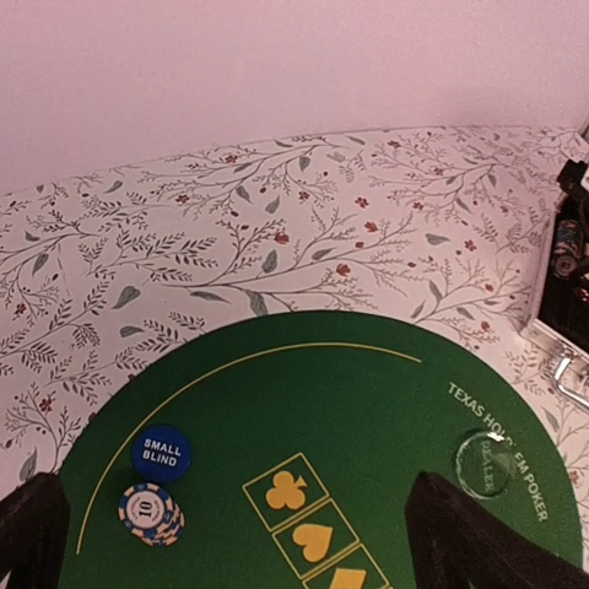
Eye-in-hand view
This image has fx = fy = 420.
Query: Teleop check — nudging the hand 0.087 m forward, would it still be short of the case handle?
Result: Yep.
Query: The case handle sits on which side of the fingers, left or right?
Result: It's right for the case handle.
